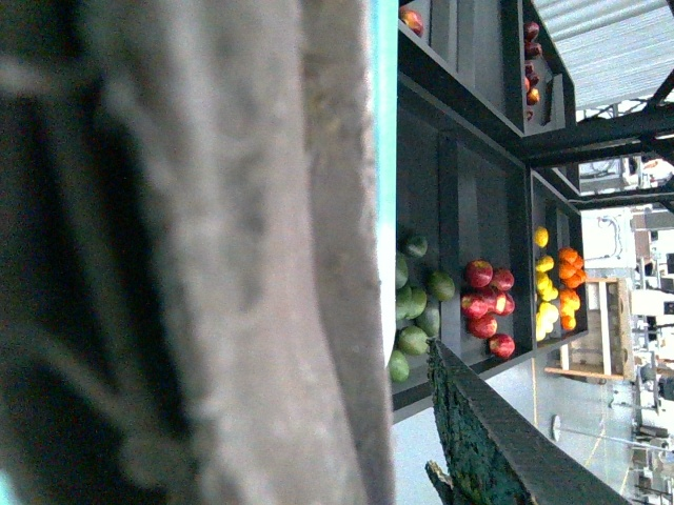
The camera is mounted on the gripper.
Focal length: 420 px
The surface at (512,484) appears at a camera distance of 0.061m.
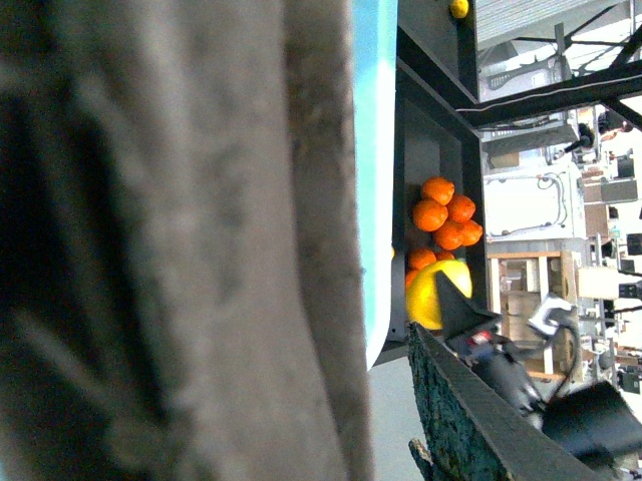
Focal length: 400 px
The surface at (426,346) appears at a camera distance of 0.087m.
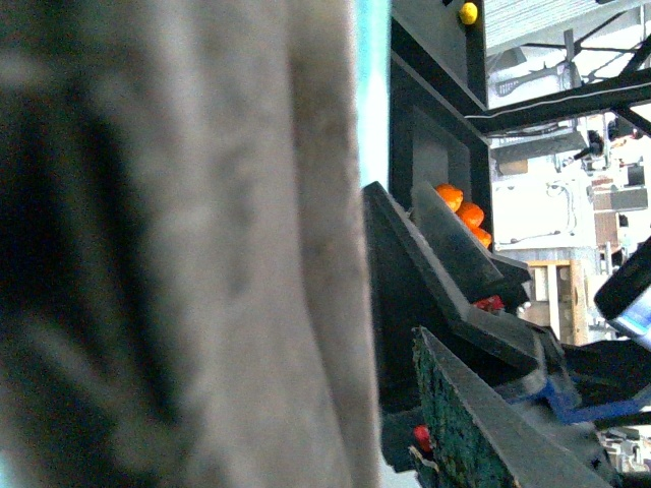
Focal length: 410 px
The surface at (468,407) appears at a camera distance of 0.070m.
